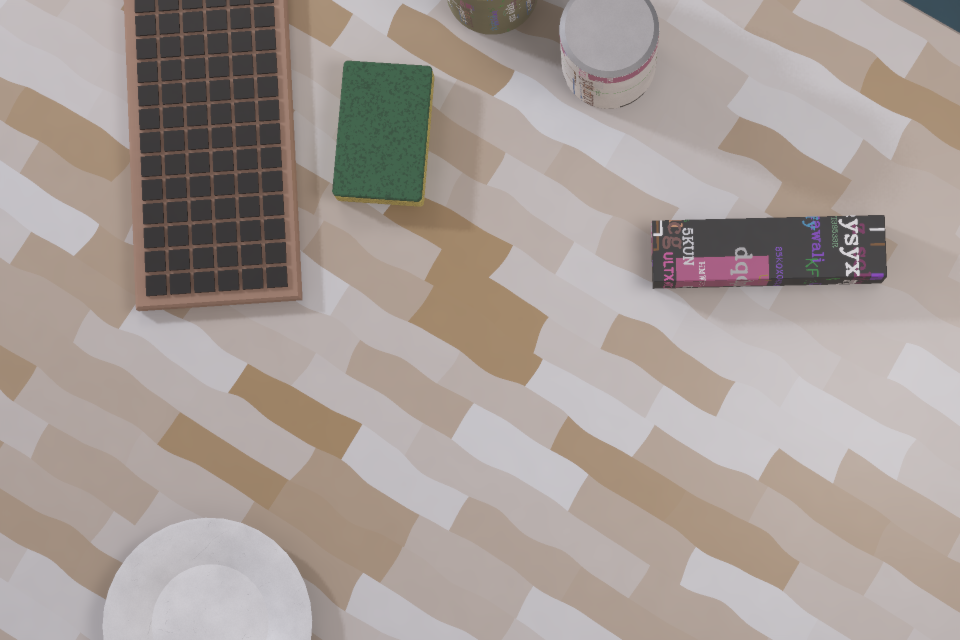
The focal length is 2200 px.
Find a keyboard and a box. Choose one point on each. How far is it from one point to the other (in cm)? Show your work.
Keyboard: at (212, 153), depth ≈ 173.0 cm
Box: at (768, 251), depth ≈ 167.6 cm
Gap across the image ≈ 43.7 cm
Depth gap = 173.0 - 167.6 = 5.4 cm
Total distance = √(gap across the image² + depth gap²) = √(43.7² + 5.4²) = 44.0 cm
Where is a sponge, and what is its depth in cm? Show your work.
Location: (383, 133)
Edge pixels: (377, 203), (389, 63)
Size in the image = √((389 - 377)² + (203 - 63)²) = 141 px
True size ≈ 11.1 cm
Depth = focal length · true size / size in the image = 2200 · 11.1 / 141 = 173.2 cm
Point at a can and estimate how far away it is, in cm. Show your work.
Location: (609, 50)
Edge pixels: (561, 54), (656, 54)
Size in the image = 656 - 561 = 95 px
True size ≈ 7.0 cm
Depth = focal length · true size / size in the image = 2200 · 7.0 / 95 = 162.1 cm
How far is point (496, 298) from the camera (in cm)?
172.0
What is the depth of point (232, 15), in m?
1.74
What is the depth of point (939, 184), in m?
1.71
